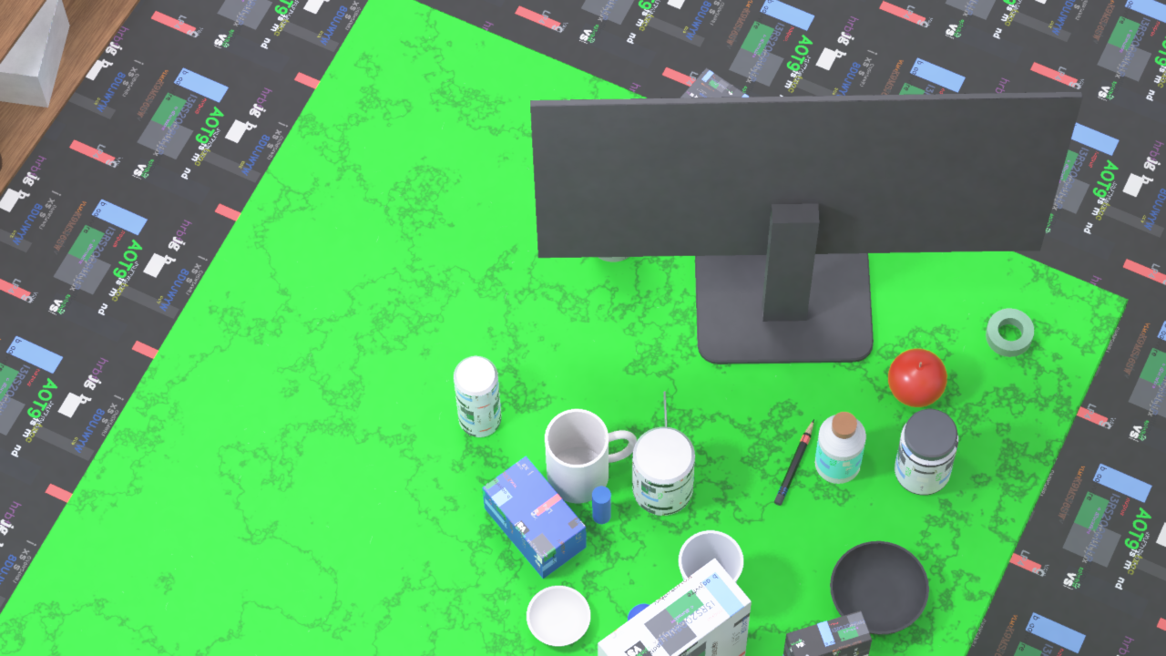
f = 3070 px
Question: From the camera's point of view, which is nearer: pixel [126, 261] or the pencil seen at [793, 466]?
Answer: Should be the pencil seen at [793, 466].

Question: I need to know: is the mug seen at [580, 454] over 17 ft from the camera? Answer yes or no.
Answer: no

Question: Is the bottle seen at [840, 448] less than 5 ft from the camera? Answer yes or no.
Answer: no

Question: I want to know how far pixel [925, 435] is from the camera.
Answer: That's 12.0 ft.

Question: How far is the mug seen at [580, 454] away from the pencil seen at [793, 466]?
Answer: About 0.9 ft, straight-line.

Question: Estimate depth: pixel [830, 326].
Answer: 12.6 ft.

Question: Can you tell if pixel [323, 136] is more than 23 ft away from the camera? Answer yes or no.
Answer: no

